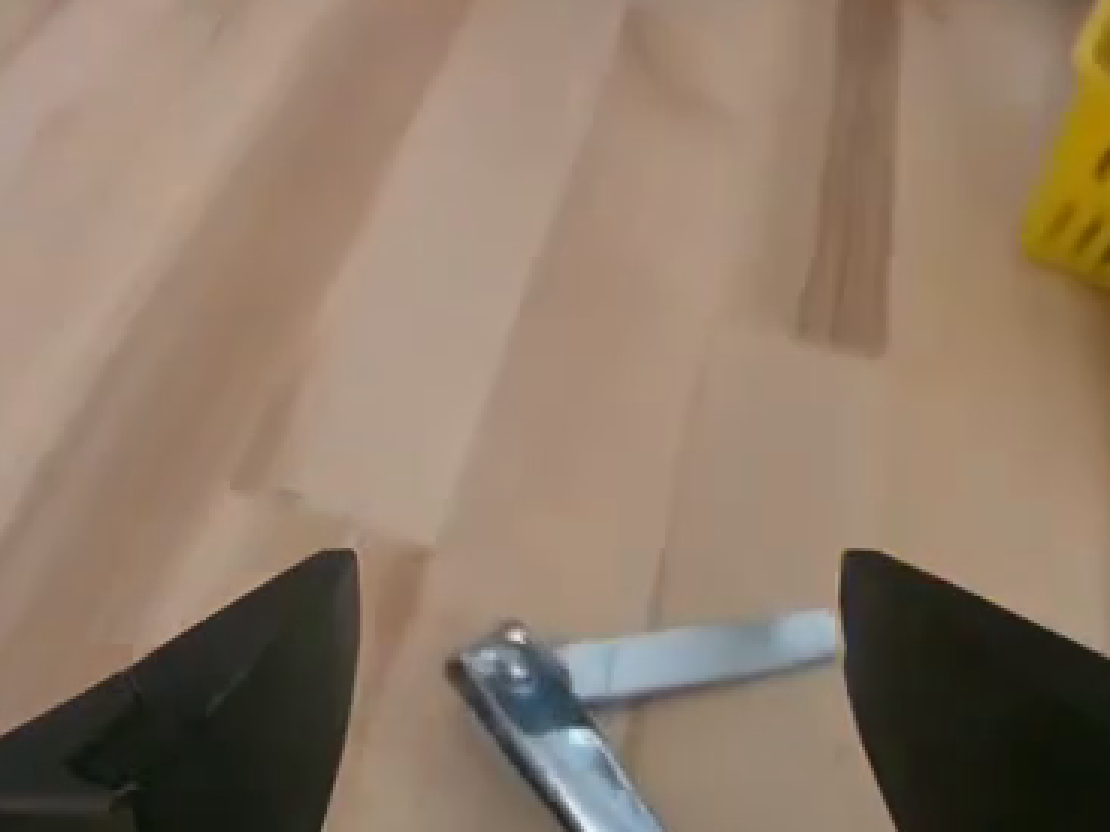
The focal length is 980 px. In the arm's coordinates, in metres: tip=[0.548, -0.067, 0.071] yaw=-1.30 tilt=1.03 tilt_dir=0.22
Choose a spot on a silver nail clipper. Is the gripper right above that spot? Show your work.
Silver nail clipper: pixel (530, 685)
Where the gripper would land: (550, 798)
Error right in the image ≈ -0.003 m
Error up in the image ≈ 0.019 m
Image right, in the arm's axes = (cos(yaw), sin(yaw)) = (cos(-1.30), sin(-1.30)) = (0.267, -0.964)
Image up, in the arm's axes = (-sin(yaw), cos(yaw)) = (0.964, 0.267)
Move = error right · image right + error up · image up = -0.003 · (0.267, -0.964) + 0.019 · (0.964, 0.267) = (0.018, 0.008) m
Target = tip + move = (0.548, -0.067) + (0.018, 0.008) = (0.566, -0.059) m
Length of the move = √(0.018² + 0.008²) = 0.01970 m
Lined up (within 0.02 m)? 0.01970 < 0.02, so yes
